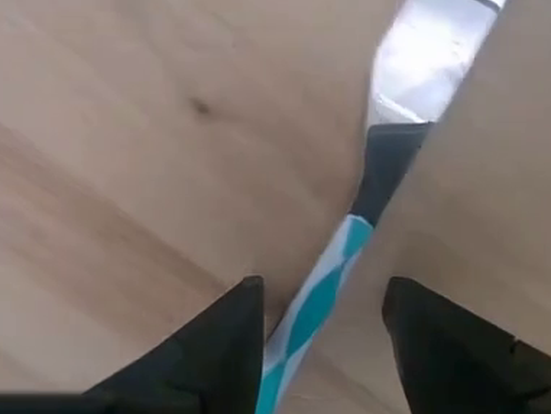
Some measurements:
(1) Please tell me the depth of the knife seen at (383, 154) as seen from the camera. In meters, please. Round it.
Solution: About 0.09 m
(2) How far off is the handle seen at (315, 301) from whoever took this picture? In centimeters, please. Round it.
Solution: About 10 cm
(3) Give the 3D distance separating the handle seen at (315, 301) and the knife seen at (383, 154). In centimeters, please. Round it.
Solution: About 3 cm
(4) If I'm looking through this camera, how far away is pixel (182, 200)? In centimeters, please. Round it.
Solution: About 10 cm
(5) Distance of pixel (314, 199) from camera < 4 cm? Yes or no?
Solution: No
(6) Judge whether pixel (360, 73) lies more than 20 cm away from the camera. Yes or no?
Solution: No
